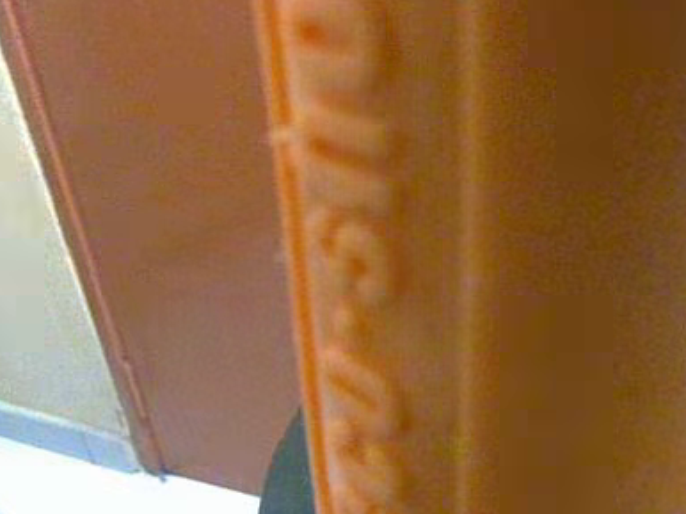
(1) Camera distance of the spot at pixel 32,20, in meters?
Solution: About 0.866 m.
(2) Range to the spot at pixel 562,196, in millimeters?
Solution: About 43 mm.
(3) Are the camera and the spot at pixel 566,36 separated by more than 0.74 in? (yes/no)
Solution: Yes.
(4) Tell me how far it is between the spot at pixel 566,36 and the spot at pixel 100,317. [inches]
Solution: About 41.9 in.
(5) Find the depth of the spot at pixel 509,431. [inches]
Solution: About 2.0 in.
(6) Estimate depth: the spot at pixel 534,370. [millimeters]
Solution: About 48 mm.
